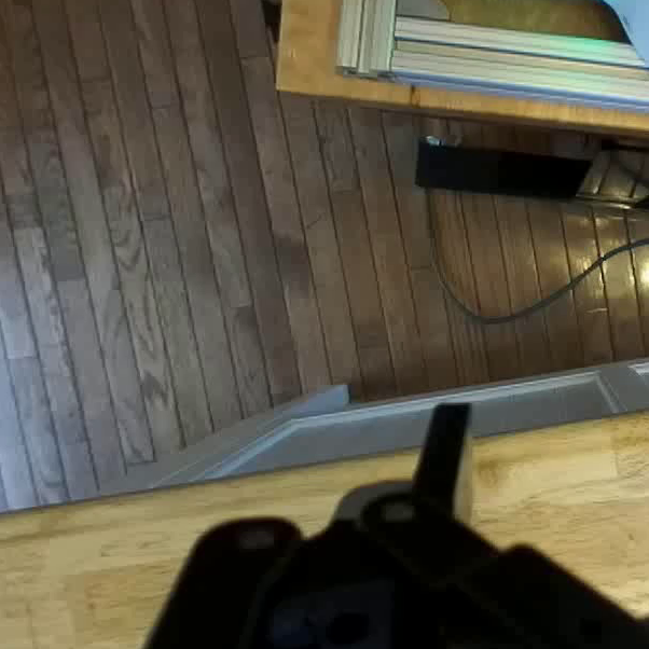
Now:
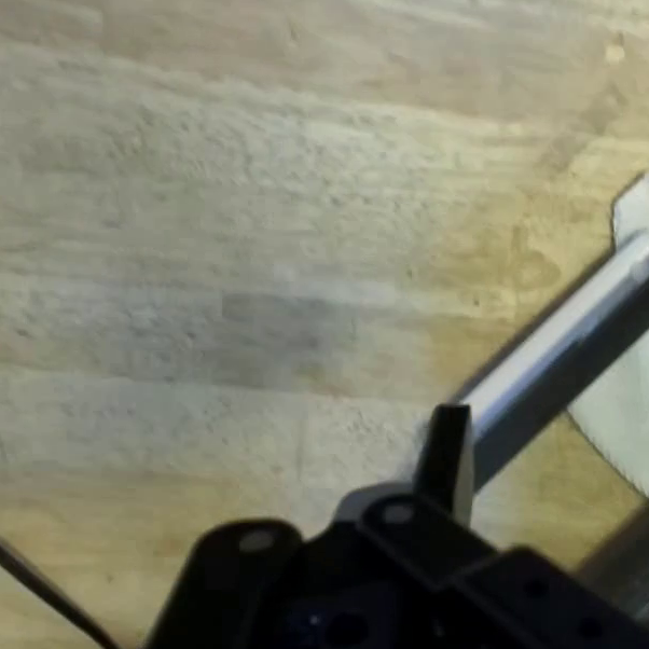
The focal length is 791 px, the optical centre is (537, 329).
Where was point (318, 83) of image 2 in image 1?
out of view
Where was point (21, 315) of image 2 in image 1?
out of view
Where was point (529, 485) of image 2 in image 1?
out of view
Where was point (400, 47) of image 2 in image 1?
out of view
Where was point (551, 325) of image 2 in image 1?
out of view
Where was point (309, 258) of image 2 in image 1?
out of view
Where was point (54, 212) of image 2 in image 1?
out of view
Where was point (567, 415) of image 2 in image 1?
out of view
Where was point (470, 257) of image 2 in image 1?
out of view
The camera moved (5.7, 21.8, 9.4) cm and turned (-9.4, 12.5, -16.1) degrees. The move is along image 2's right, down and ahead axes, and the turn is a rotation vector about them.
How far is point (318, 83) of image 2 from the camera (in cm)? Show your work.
In image 1: out of view, so can't triangulate
Depth by eye: about 46.4 cm
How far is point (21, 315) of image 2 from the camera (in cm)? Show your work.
In image 1: out of view, so can't triangulate
Depth by eye: about 46.6 cm
